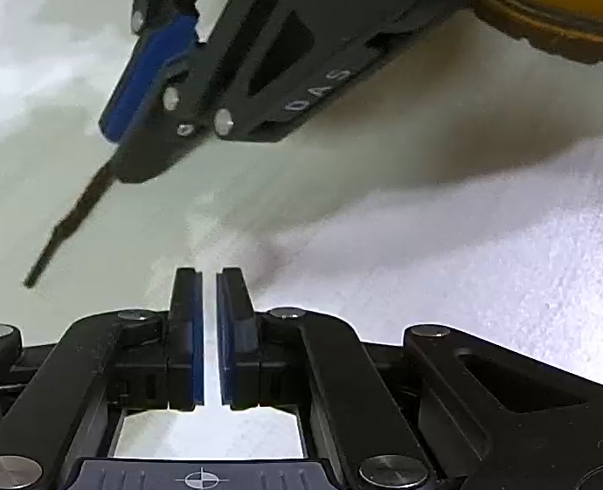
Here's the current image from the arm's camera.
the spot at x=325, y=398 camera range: 7.6 cm.
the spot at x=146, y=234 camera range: 20.3 cm.
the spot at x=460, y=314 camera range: 18.8 cm.
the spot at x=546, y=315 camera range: 18.6 cm.
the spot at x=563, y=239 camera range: 20.0 cm.
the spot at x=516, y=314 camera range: 18.7 cm.
